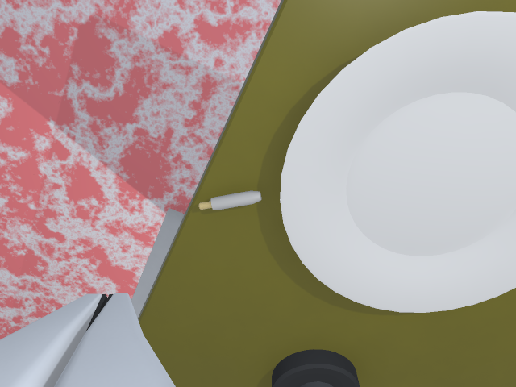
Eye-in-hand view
How far left or right of the fingertips is the plate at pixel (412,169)?
(A) 17 centimeters left
(B) 17 centimeters right

(B) 17 centimeters right

To get my fingers lined up with the plug, which way and how far do I move sideways?
(A) 3 centimeters right
(B) 3 centimeters left

(A) 3 centimeters right

Where does the spot at pixel (466,361) sit relative to the end effector, in its frame, along all three axes?
(A) 27 centimeters left, 25 centimeters down, 17 centimeters forward
(B) 27 centimeters right, 25 centimeters up, 17 centimeters forward
(C) 27 centimeters right, 25 centimeters down, 17 centimeters forward
(D) 27 centimeters left, 25 centimeters up, 17 centimeters forward

(C) 27 centimeters right, 25 centimeters down, 17 centimeters forward

How should the jaws travel relative to themselves to get to the spot at pixel (268,381)?
(A) 6 centimeters left, 29 centimeters down, 18 centimeters forward
(B) 6 centimeters right, 29 centimeters up, 18 centimeters forward
(C) 6 centimeters right, 29 centimeters down, 18 centimeters forward
(D) 6 centimeters left, 29 centimeters up, 18 centimeters forward

(C) 6 centimeters right, 29 centimeters down, 18 centimeters forward

can u tell if the spot at pixel (408,154) is left or right of gripper
(A) left
(B) right

(B) right

The plate: still ahead of the fingertips after they advance 20 centimeters in the direction they face?
(A) No
(B) Yes

(A) No

